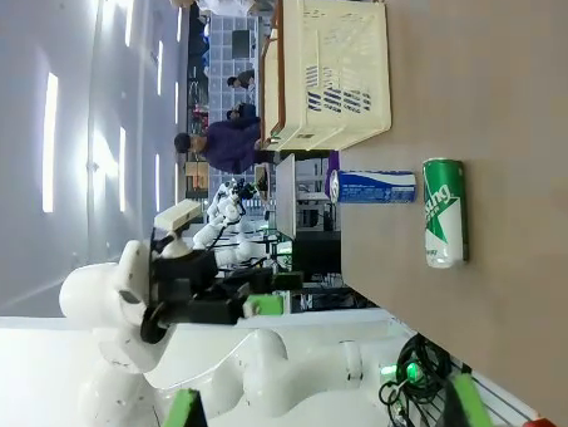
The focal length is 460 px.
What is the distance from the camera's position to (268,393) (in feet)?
2.795

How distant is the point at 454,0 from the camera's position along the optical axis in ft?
1.975

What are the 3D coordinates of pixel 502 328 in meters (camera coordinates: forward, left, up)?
(0.515, -0.274, -0.139)

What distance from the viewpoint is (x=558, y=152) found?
405 mm

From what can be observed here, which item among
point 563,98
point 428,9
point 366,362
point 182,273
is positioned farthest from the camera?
point 366,362

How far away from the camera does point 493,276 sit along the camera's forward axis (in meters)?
0.543

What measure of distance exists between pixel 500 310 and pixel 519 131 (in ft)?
0.729

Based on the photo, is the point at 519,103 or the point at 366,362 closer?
the point at 519,103

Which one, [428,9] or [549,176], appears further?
[428,9]

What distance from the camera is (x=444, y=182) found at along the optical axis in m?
0.575

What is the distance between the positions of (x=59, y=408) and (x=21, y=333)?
31.2 cm

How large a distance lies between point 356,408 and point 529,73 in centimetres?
122.6

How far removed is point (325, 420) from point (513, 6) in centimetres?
129.7

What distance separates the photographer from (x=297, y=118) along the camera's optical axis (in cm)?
80.1

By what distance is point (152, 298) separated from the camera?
0.530 m

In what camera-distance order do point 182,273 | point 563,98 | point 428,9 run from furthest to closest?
point 428,9, point 182,273, point 563,98

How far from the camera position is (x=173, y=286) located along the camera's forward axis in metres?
0.521

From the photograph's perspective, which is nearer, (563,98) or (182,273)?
(563,98)

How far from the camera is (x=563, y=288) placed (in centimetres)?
39.5

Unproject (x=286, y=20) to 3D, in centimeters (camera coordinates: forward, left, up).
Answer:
(80.9, -0.5, 36.2)

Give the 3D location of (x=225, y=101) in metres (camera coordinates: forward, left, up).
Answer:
(5.700, 0.747, 1.441)

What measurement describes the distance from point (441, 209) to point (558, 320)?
0.218 m

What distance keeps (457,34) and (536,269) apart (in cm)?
36.3
